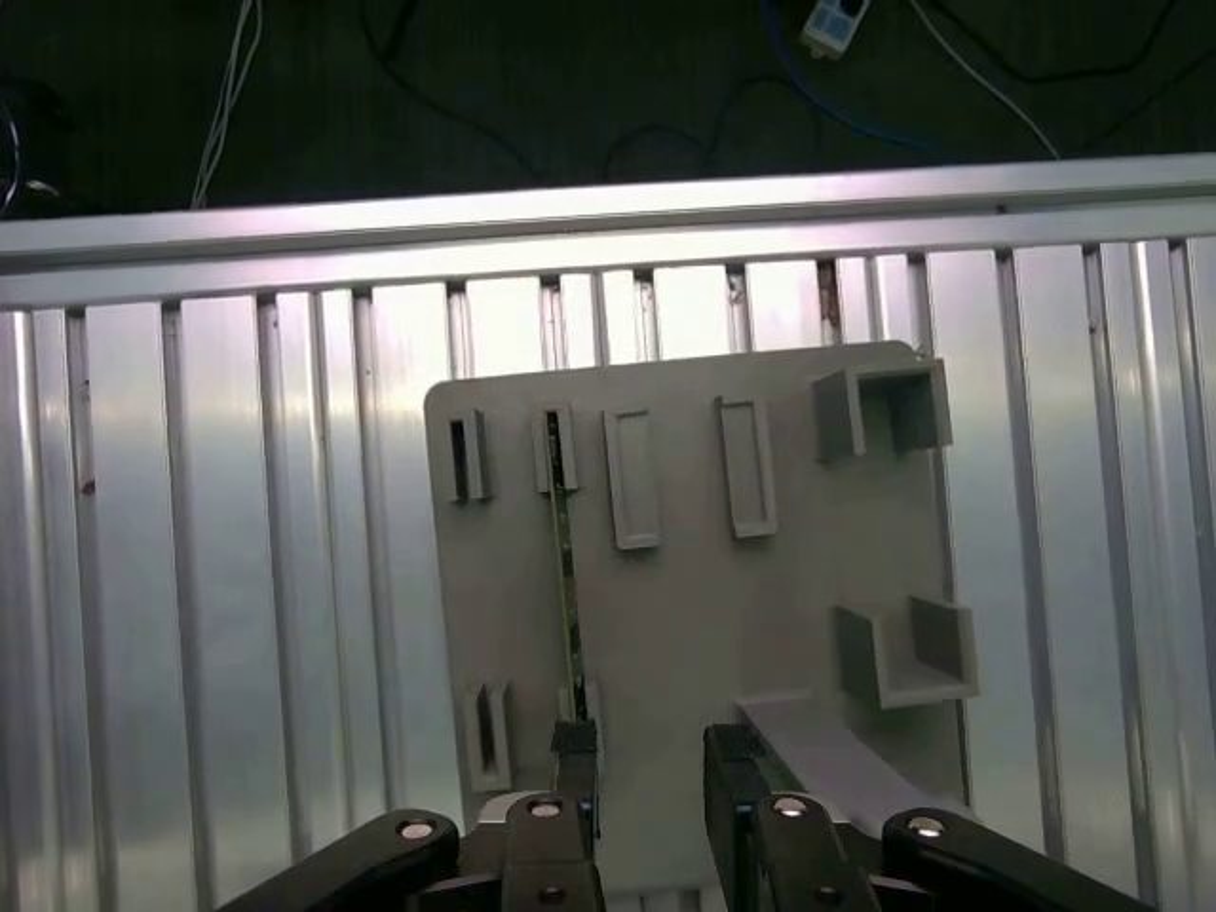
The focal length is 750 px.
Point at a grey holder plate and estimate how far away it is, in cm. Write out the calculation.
Pixel: (724, 542)
Opposite edges: (450, 647), (941, 596)
Span in pixels = √((941 - 450)² + (647 - 596)²) = 494 px
Physical span ≈ 20.5 cm
Distance = focal length × physical span / span in pixels = 750 × 20.5 / 494 = 31.1 cm
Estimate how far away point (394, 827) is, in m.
0.103
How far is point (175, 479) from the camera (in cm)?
31.3
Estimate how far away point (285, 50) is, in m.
1.151
